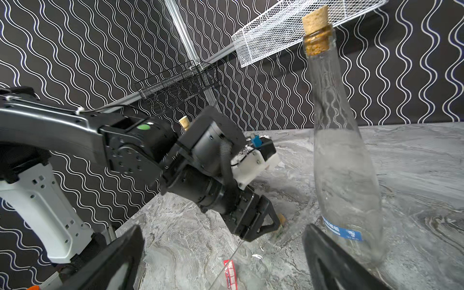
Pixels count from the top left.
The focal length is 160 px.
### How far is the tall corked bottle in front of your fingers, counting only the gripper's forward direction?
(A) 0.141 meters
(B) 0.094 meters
(B)

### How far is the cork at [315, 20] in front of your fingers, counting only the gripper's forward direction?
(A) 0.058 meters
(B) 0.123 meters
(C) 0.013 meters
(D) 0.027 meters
(B)

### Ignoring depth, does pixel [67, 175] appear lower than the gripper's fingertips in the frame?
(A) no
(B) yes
(A)

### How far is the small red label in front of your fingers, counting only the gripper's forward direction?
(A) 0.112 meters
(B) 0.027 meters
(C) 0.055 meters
(A)

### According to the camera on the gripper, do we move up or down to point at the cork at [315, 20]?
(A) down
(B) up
(B)

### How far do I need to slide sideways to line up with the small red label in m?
Right 0.011 meters

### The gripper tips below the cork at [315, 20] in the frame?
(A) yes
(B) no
(A)

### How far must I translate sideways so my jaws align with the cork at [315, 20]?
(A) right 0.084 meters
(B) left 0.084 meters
(A)

